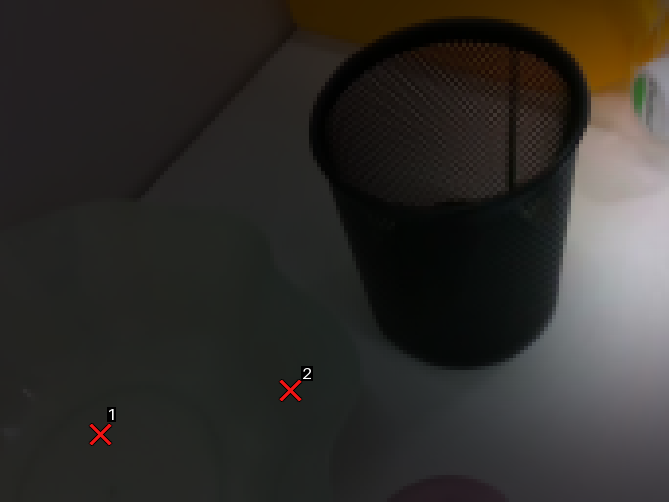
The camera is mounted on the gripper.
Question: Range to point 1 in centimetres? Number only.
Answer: 27.1

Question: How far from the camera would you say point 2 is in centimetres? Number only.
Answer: 24.7

